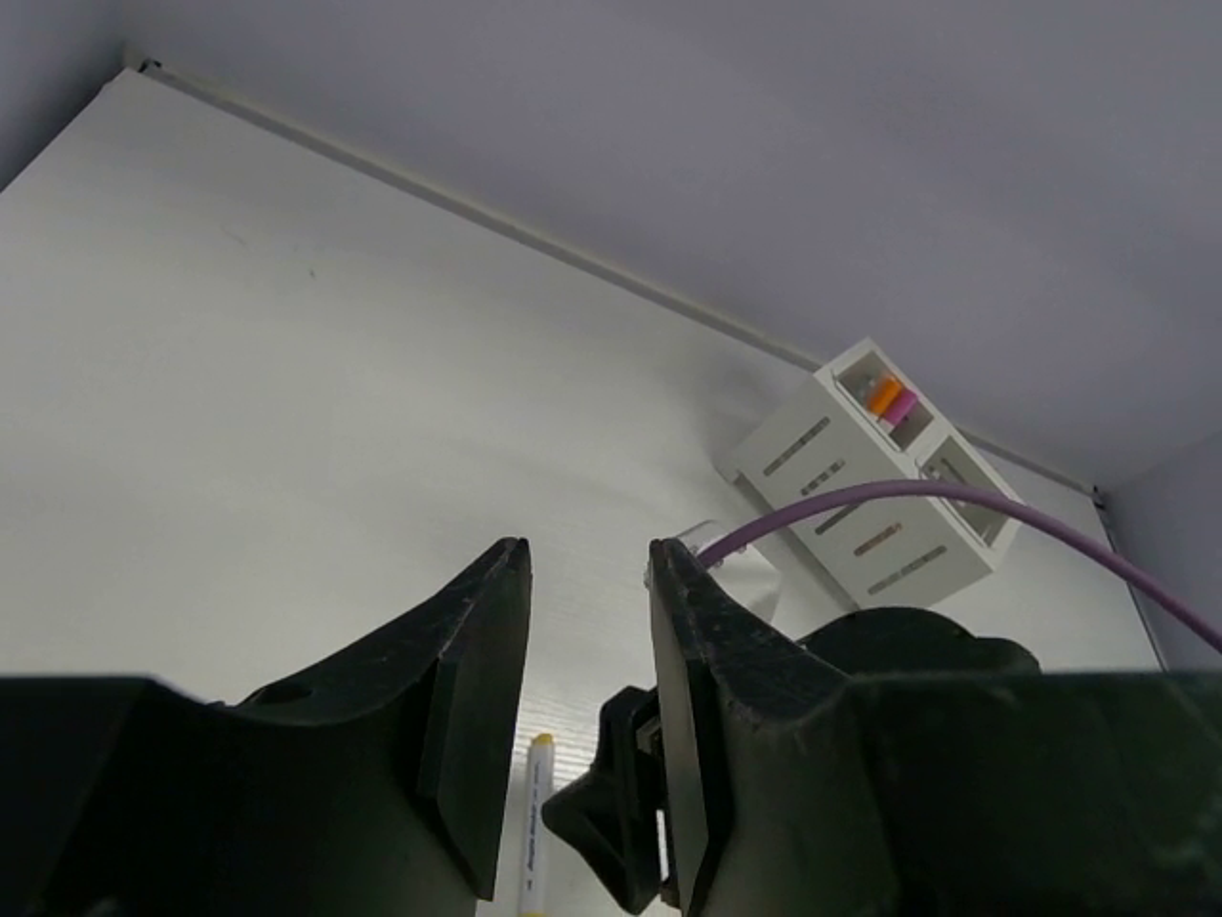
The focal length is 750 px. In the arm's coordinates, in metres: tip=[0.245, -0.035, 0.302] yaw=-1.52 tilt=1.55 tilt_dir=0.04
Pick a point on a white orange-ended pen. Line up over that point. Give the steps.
White orange-ended pen: at (537, 755)
Going straight down, the gripper lands at: (334, 839)
Error right in the image ≈ 0.103 m
Error up in the image ≈ 0.054 m
Image right, in the arm's axes = (cos(yaw), sin(yaw)) = (cos(-1.52), sin(-1.52)) = (0.051, -0.999)
Image up, in the arm's axes = (-sin(yaw), cos(yaw)) = (0.999, 0.051)
Move = error right · image right + error up · image up = 0.103 · (0.051, -0.999) + 0.054 · (0.999, 0.051) = (0.059, -0.100) m
Target = tip + move = (0.245, -0.035) + (0.059, -0.100) = (0.304, -0.135) m
Length of the move = √(0.059² + (-0.100)²) = 0.116 m
Lined up already (within 0.02 m)? 0.116 ≥ 0.02, so no
